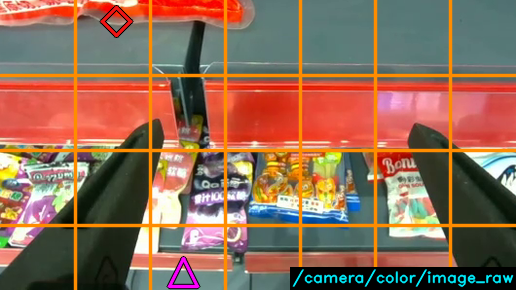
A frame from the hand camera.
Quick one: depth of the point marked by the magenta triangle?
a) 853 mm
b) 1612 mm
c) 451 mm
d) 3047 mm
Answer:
a)
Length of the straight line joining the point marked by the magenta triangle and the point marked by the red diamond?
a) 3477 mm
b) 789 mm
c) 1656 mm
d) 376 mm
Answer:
b)
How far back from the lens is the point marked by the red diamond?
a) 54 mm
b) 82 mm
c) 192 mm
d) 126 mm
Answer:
c)
